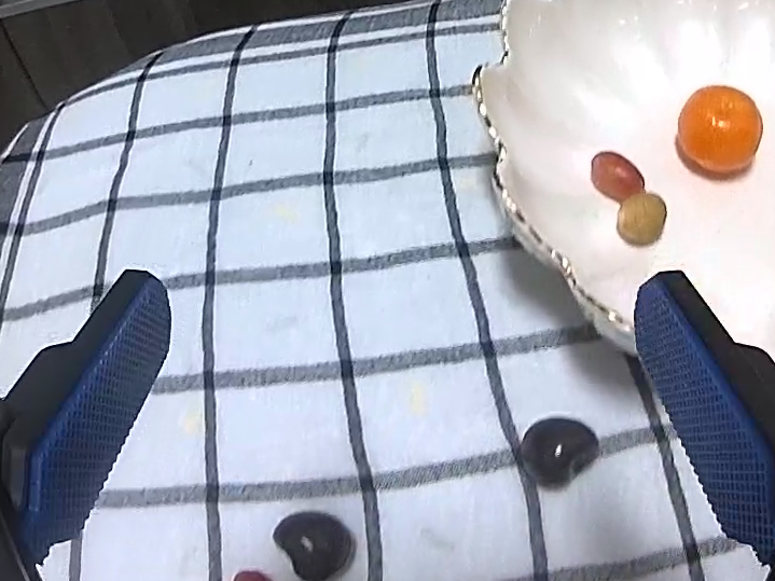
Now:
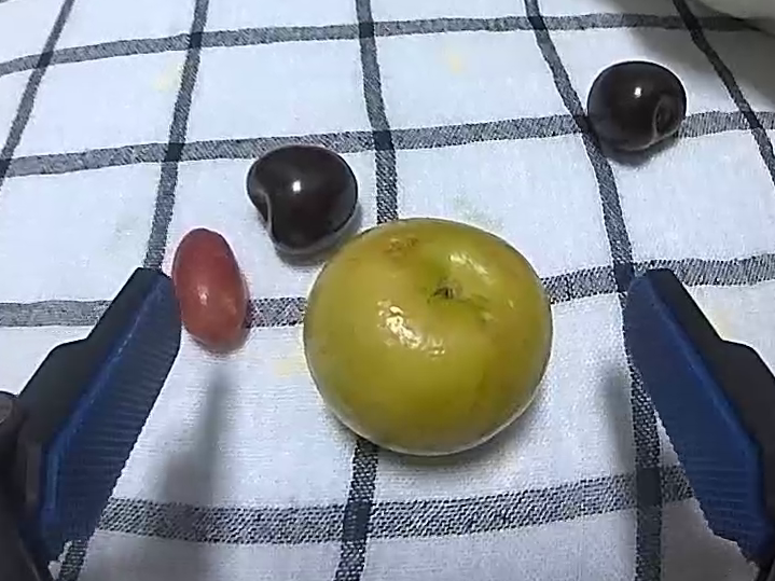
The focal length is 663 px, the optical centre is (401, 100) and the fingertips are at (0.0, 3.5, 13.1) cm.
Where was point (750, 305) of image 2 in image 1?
out of view
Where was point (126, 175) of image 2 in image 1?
[179, 514]
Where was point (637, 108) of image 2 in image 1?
[558, 461]
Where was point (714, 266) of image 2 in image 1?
[608, 568]
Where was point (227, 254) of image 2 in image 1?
out of view
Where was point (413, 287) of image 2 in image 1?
out of view
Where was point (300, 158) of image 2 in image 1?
[309, 525]
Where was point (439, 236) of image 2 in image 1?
out of view
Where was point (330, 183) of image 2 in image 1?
[333, 542]
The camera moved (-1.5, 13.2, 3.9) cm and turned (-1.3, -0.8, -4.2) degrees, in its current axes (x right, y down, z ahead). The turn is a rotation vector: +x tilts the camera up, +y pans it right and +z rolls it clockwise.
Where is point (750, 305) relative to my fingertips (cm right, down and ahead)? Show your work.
Same point in image 1: out of view, so can't triangulate
Estimated depth ≈ 14.8 cm
Right of the camera ≈ 9.0 cm
Down from the camera ≈ 5.3 cm
Offset = (right, down, depth) - fingertips = (9.0, 5.3, 14.8) - (0.0, 3.5, 13.1) = (9.0, 1.8, 1.7) cm
Between the fingers? no
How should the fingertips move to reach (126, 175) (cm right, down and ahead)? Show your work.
Same point in image 1: (179, 514)
Lens distortion: too large to triangulate
Estimated depth ≈ 18.5 cm
Right of the camera ≈ -8.2 cm
Down from the camera ≈ 2.2 cm
Offset = (right, down, depth) - fingertips = (-8.2, 2.2, 18.5) - (0.0, 3.5, 13.1) = (-8.2, -1.3, 5.4) cm
Between the fingers? no
